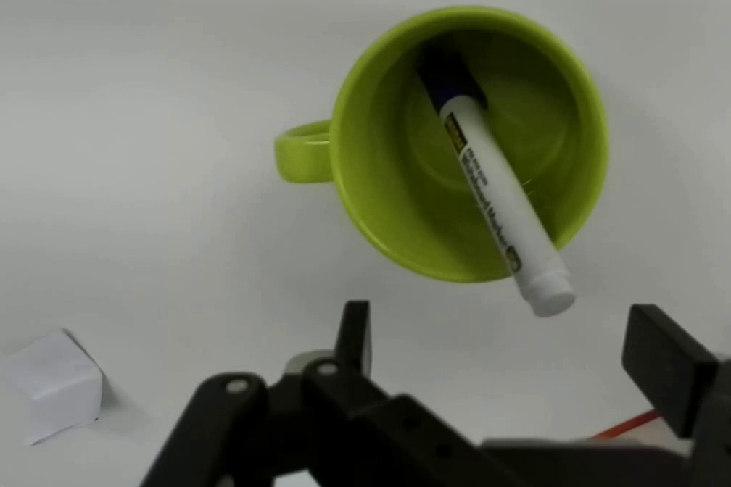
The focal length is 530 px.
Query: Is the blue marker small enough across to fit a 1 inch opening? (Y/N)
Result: Y
